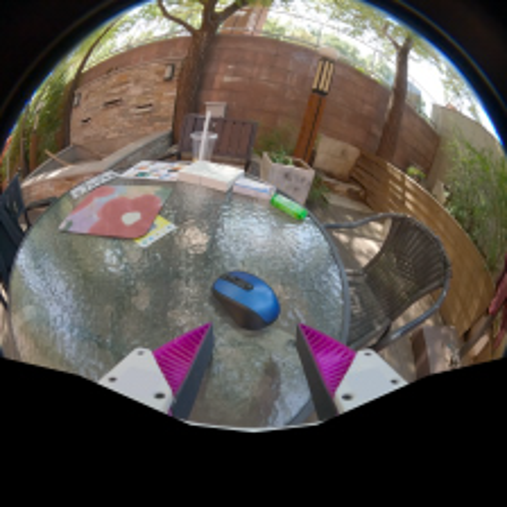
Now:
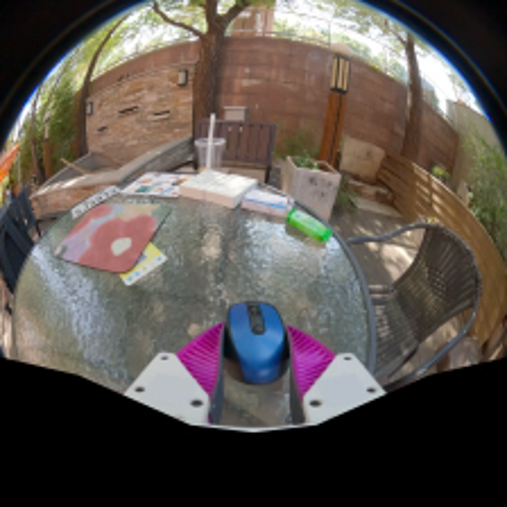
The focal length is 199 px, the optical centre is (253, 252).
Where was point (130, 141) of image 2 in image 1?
[111, 134]
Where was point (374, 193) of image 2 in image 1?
[347, 190]
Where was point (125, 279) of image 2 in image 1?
[140, 243]
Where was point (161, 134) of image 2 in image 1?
[142, 127]
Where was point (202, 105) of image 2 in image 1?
[184, 100]
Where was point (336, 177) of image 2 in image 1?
[309, 173]
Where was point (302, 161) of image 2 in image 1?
[277, 157]
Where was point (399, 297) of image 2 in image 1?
[369, 280]
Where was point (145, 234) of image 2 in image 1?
[153, 209]
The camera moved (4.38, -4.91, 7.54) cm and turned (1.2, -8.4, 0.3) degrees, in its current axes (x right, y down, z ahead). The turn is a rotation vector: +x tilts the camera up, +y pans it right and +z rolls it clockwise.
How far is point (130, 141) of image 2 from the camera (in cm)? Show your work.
Match in image 1: (111, 134)
Lens distortion: too large to triangulate
Estimated depth ≈ 258.7 cm
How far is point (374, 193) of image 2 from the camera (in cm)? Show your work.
Match in image 1: (347, 190)
Lens distortion: too large to triangulate
Estimated depth ≈ 250.6 cm
